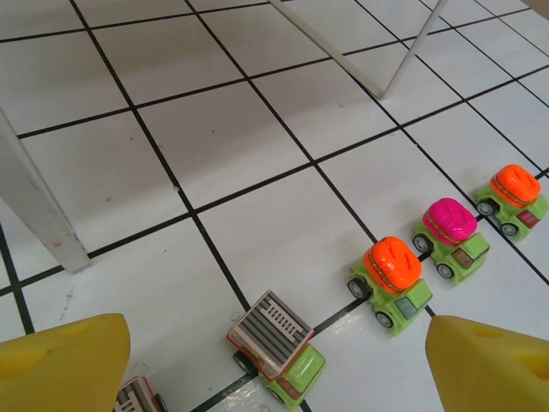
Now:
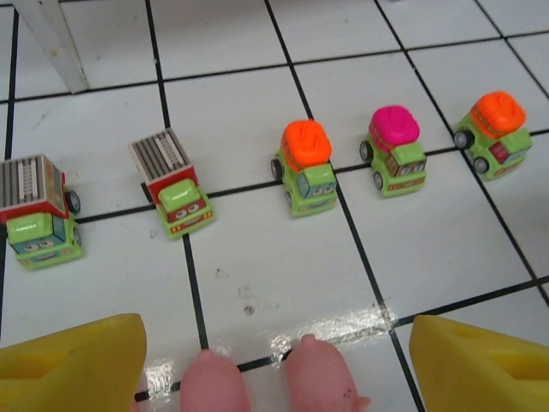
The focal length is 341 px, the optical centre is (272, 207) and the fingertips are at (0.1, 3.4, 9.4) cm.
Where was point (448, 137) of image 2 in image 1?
[471, 207]
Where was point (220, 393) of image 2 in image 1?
out of view
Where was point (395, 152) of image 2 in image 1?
[464, 247]
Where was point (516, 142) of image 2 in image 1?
[540, 208]
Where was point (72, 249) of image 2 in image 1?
out of view
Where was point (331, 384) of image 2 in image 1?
out of view
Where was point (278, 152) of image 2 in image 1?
[355, 269]
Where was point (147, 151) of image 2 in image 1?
[259, 329]
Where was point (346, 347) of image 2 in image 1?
out of view
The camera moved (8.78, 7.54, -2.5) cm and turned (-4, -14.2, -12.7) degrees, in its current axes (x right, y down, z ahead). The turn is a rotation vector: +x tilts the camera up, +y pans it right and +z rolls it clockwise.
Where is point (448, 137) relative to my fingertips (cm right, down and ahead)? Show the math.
Match in image 1: (471, 207)
Lens distortion: small
Without the rotation = (471, 207) rotated by (4, 14.2, 12.7) degrees = (602, 244)
Shift in x = 602 - 448 = 154 px
Pixels from centre = 602 - 272 = 330 px
Depth = (focal length * move right - pixels from centre * move ahead) / shift = (341 * 8.78 - 330 * (-2.5)) / 154 = (2993.98 - (-825)) / 154 = 3818.98 / 154 = 24.8 cm
Right of the camera = (x - centre x) * depth / focal length = (448 - 272) * 24.8 / 341 = 12.8 cm
Down from the camera = (y - centre y) * depth / focal length = (137 - 207) * 24.8 / 341 = -5.1 cm
Offset = (right, down, depth) - fingertips = (12.8, -5.1, 24.8) - (0.1, 3.4, 9.4) = (12.7, -8.5, 15.4) cm
Between the fingers? no
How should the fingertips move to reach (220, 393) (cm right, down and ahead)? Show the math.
Match in image 1: out of view, so can't triangulate
Estimated depth ≈ 14.8 cm
Right of the camera = (x - centre x) * depth / focal length = (220 - 272) * 14.8 / 341 = -2.3 cm
Down from the camera = (y - centre y) * depth / focal length = (393 - 207) * 14.8 / 341 = 8.1 cm
Offset = (right, down, depth) - fingertips = (-2.3, 8.1, 14.8) - (0.1, 3.4, 9.4) = (-2.4, 4.7, 5.4) cm
Between the fingers? no
